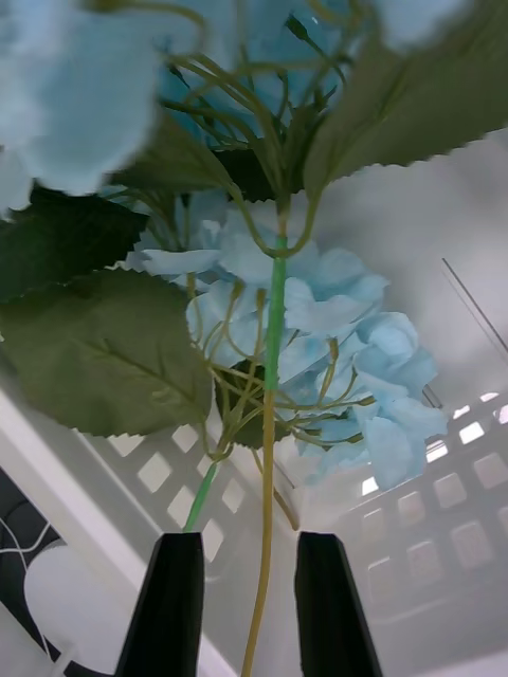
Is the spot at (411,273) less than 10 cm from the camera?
No.
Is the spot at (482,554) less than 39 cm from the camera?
Yes.
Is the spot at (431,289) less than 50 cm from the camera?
Yes.
